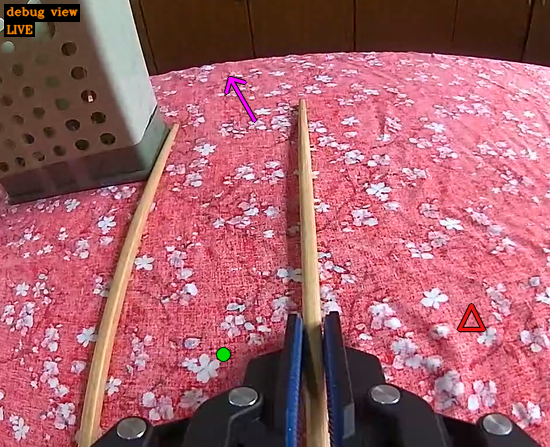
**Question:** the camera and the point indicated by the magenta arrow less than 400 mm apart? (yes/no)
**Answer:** yes

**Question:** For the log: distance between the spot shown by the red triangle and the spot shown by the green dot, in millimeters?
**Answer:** about 96 mm

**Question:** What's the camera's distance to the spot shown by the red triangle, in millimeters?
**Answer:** about 122 mm

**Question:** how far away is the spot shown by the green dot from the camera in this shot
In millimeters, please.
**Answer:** about 127 mm

